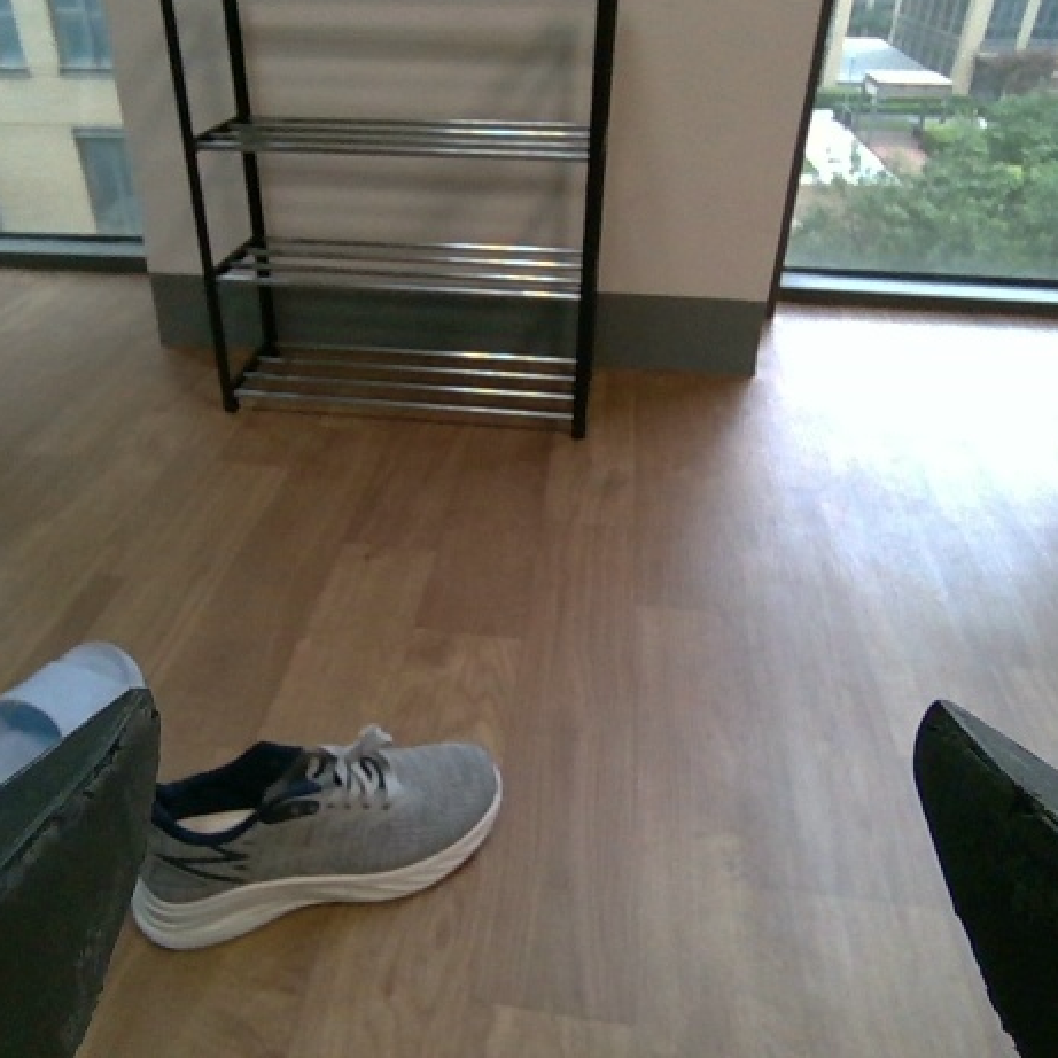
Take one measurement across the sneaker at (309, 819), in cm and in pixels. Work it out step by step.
True size ≈ 10.5 cm
Edges: (291, 748), (330, 901)
Size in pixels = √((330 − 291)² + (901 − 748)²) = 158 px
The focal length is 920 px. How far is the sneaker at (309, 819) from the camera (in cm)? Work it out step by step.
Distance from the camera = focal length × true size / size in pixels = 920 × 10.5 / 158 = 61.1 cm
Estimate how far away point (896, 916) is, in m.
0.613
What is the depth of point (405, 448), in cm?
114.9
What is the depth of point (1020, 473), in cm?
111.2
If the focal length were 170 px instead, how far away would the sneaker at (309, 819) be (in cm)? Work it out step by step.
Distance from the camera = focal length × true size / size in pixels = 170 × 10.5 / 158 = 11.3 cm
